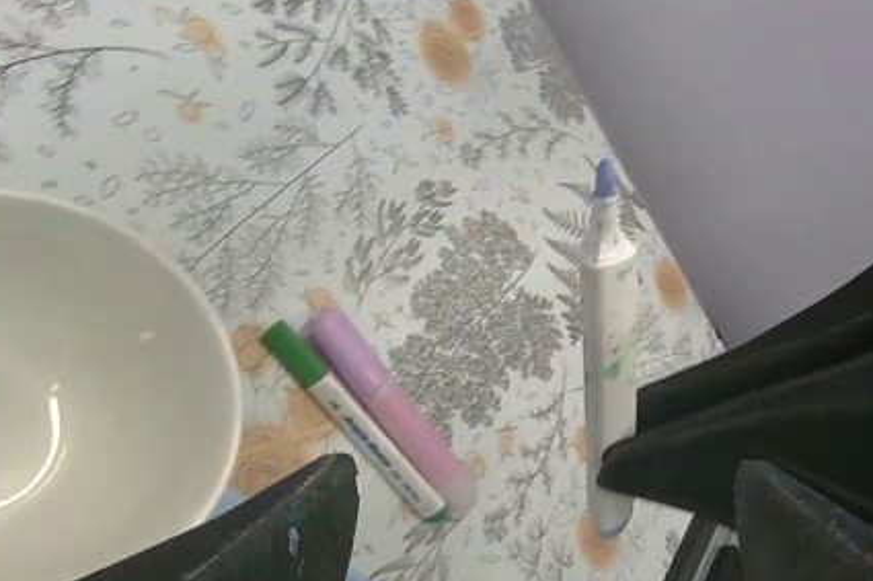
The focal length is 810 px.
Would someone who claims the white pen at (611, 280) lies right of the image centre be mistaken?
no
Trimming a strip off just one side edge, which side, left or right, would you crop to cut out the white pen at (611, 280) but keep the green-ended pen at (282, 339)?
right
